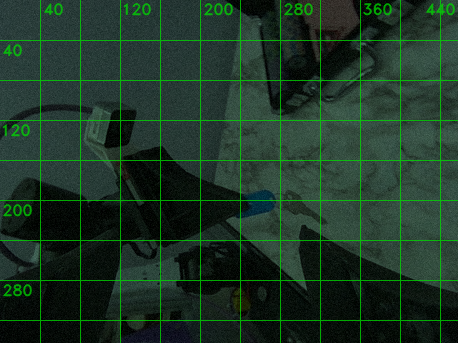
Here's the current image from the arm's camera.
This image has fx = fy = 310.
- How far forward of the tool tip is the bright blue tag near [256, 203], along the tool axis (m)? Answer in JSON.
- {"estimate_m": 0.103}
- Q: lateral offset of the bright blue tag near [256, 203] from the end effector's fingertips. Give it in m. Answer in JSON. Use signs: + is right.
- {"right_m": 0.039}
